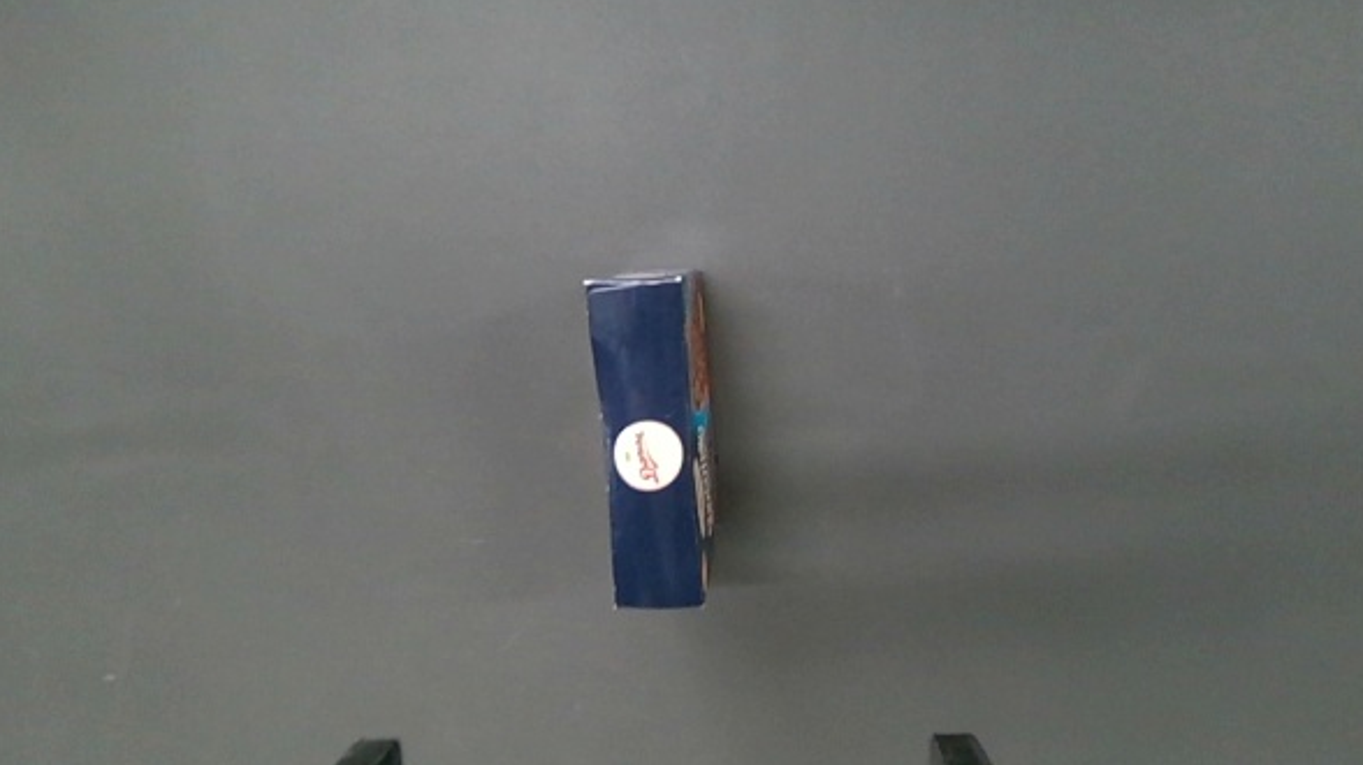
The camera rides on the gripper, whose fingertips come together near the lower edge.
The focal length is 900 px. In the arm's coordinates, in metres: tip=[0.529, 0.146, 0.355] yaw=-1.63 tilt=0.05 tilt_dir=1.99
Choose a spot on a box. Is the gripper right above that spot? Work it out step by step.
Box: at (652, 476)
Where the gripper would land: (727, 420)
Offset right in the image ≈ -0.029 m
Offset up in the image ≈ -0.005 m
Image right, in the arm's axes = (cos(yaw), sin(yaw)) = (cos(-1.63), sin(-1.63)) = (-0.059, -0.998)
Image up, in the arm's axes = (-sin(yaw), cos(yaw)) = (0.998, -0.059)
Move = offset right × image right + offset up × image up = -0.029 × (-0.059, -0.998) + (-0.005) × (0.998, -0.059) = (-0.003, 0.029) m
Target = tip + move = (0.529, 0.146) + (-0.003, 0.029) = (0.526, 0.175) m
Length of the move = √((-0.003)² + 0.029²) = 0.029 m
Lined up (within 0.02 m)? 0.029 ≥ 0.02, so no
